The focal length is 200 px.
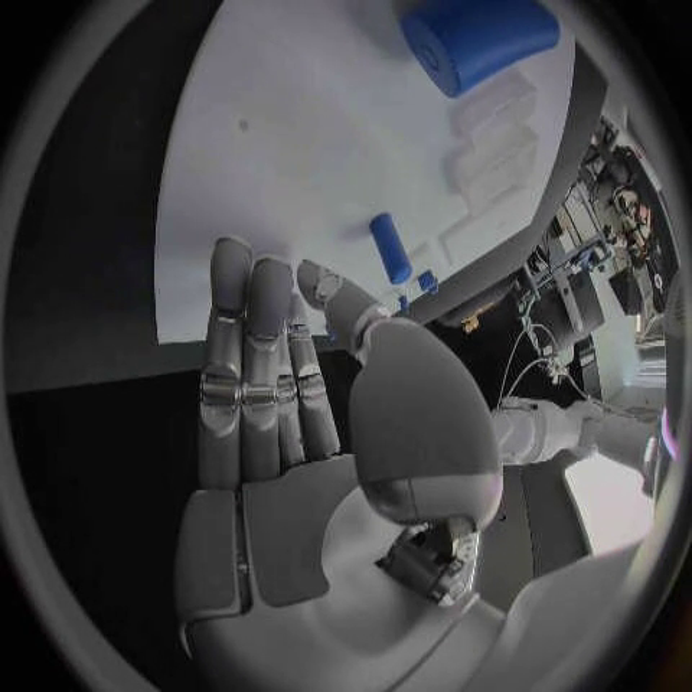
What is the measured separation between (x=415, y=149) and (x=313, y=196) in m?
0.066

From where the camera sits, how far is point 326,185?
0.311 feet

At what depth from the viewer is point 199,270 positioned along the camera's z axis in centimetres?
10.5

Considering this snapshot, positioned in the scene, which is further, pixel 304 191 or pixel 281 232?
pixel 281 232

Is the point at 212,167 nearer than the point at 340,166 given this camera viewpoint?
Yes

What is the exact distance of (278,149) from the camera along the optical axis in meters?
0.068

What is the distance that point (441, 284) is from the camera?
14.25 inches

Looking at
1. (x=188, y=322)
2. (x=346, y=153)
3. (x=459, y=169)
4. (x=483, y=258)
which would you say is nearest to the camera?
(x=346, y=153)

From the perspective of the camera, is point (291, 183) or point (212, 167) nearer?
point (212, 167)

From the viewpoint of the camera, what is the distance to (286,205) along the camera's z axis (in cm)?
9.7

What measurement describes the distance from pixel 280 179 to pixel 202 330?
15.4 centimetres

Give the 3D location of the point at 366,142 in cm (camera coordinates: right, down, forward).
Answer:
(1.4, -8.4, 7.8)

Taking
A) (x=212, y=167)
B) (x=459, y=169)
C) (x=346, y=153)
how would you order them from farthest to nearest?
(x=459, y=169) > (x=346, y=153) > (x=212, y=167)

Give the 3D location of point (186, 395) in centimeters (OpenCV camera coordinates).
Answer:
(-25.4, 6.6, 25.6)

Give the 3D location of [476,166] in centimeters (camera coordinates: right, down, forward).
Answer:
(10.4, -11.0, 10.2)

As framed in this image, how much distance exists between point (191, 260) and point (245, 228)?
4.0 cm

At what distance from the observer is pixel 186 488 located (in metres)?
0.207

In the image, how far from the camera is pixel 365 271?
202 mm

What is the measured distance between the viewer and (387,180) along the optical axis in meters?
0.105

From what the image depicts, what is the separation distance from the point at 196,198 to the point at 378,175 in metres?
0.101

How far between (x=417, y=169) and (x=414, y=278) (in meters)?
0.171

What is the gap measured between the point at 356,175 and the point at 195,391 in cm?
33.9

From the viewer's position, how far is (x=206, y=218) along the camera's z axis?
0.260 ft
